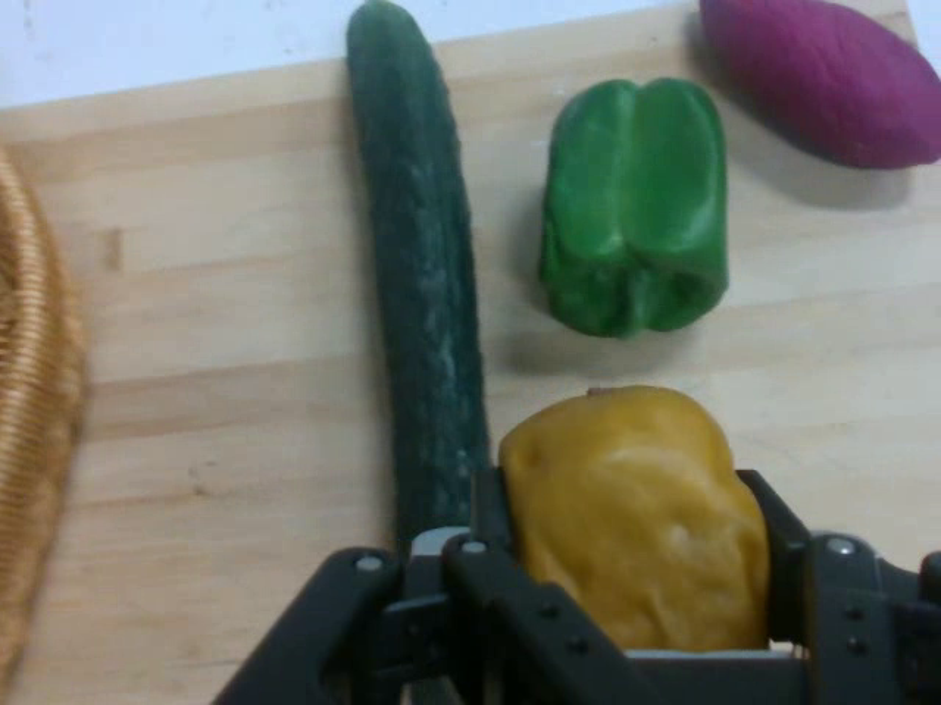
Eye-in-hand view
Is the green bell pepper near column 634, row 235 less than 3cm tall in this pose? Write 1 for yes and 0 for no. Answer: 0
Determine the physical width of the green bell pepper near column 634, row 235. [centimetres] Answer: 5.7cm.
